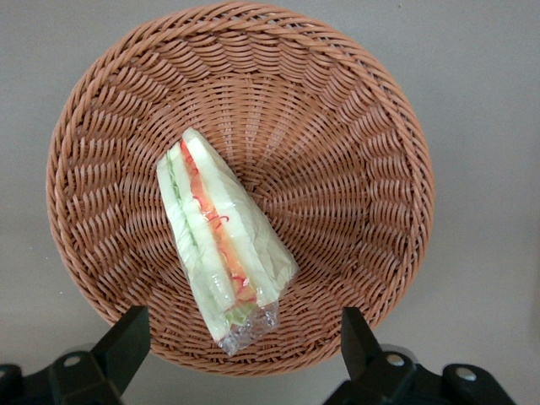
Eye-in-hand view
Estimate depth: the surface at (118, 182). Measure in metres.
0.284m
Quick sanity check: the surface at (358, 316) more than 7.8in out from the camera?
No
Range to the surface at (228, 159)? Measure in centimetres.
27.3cm
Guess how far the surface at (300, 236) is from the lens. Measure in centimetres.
29.5cm
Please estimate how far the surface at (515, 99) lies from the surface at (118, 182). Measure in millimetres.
348mm
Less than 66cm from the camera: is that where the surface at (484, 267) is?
Yes
